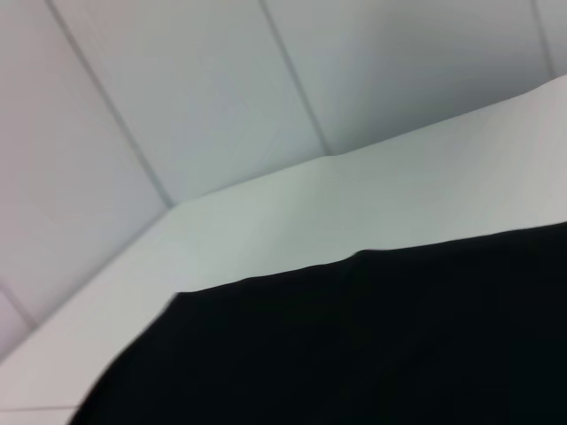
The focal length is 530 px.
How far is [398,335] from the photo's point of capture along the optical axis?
18.24 inches

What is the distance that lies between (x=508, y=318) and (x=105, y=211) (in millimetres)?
875

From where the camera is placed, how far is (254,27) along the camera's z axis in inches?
37.89

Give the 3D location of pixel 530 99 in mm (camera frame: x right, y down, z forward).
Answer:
(369, -177, 828)

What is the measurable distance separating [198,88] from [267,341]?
0.66m

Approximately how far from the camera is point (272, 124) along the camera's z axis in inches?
41.32

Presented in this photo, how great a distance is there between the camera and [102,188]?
3.611 feet

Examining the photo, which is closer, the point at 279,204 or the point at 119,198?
the point at 279,204

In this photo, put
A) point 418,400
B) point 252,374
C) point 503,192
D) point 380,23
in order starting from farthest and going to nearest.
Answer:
point 380,23, point 503,192, point 252,374, point 418,400

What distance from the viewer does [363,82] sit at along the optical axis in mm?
953

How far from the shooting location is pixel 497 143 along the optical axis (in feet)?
2.40

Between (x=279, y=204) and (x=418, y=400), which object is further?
(x=279, y=204)

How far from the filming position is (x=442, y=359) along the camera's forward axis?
0.41 meters

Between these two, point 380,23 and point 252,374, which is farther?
point 380,23

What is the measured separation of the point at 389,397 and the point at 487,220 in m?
0.25

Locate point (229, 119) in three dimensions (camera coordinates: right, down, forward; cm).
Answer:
(-11.7, -19.1, 107.5)

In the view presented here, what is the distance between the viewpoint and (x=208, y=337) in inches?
23.77

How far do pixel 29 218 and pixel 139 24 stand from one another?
1.355 feet

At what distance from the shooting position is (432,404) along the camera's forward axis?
1.242ft

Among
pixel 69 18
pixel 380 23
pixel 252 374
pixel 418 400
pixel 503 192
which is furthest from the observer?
pixel 69 18

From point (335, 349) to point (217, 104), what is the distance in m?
0.70

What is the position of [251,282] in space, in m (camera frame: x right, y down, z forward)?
(-0.048, 0.086, 0.687)

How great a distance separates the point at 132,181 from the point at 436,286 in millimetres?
829
